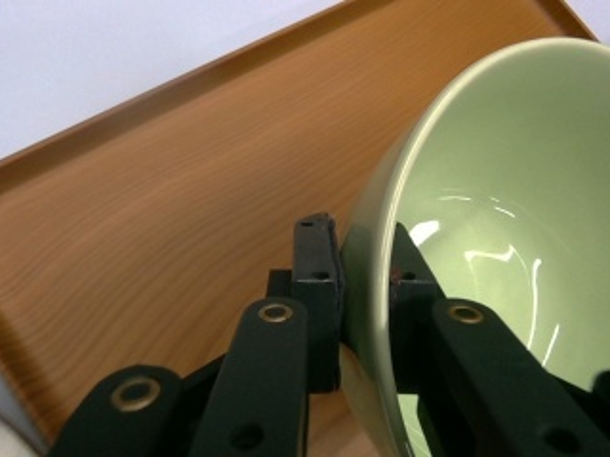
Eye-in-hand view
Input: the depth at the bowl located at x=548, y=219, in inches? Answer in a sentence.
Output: The bowl located at x=548, y=219 lies at roughly 6.4 in from the camera.
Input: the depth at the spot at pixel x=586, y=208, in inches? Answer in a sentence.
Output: The spot at pixel x=586, y=208 lies at roughly 6.0 in from the camera.
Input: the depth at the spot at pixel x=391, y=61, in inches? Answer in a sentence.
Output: The spot at pixel x=391, y=61 lies at roughly 9.6 in from the camera.
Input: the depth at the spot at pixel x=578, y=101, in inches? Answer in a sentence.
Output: The spot at pixel x=578, y=101 lies at roughly 4.6 in from the camera.
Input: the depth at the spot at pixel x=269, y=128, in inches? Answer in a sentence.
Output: The spot at pixel x=269, y=128 lies at roughly 8.3 in from the camera.
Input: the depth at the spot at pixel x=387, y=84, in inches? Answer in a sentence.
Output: The spot at pixel x=387, y=84 lies at roughly 9.3 in from the camera.
